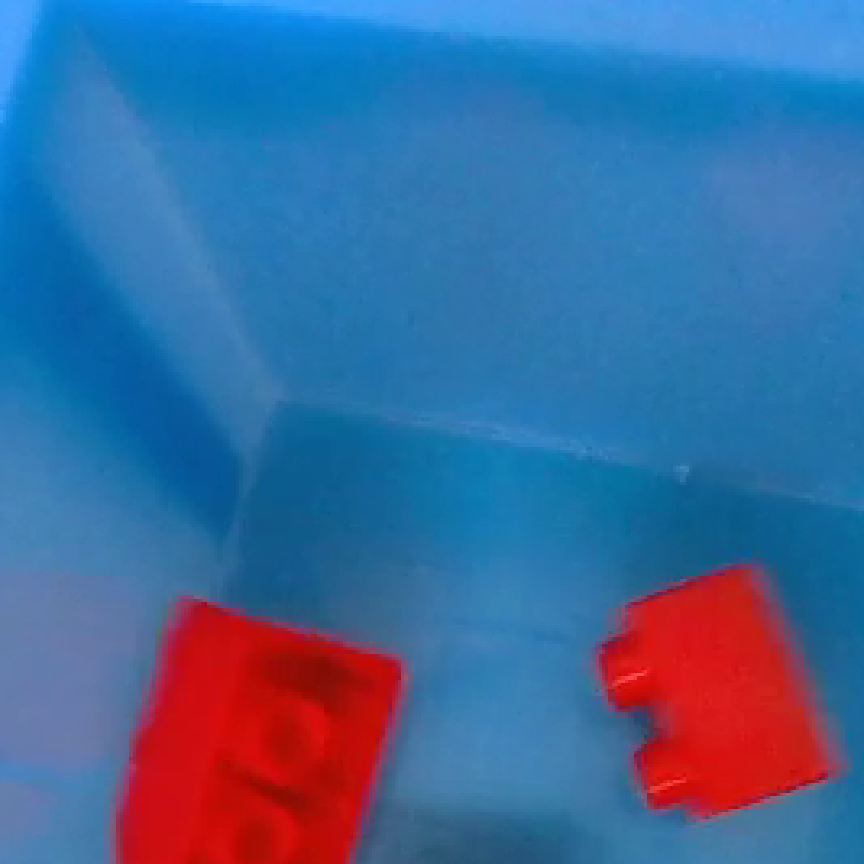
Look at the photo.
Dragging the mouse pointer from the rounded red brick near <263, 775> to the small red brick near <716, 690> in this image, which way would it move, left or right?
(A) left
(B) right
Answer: B
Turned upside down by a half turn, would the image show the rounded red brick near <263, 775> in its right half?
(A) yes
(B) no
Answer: A
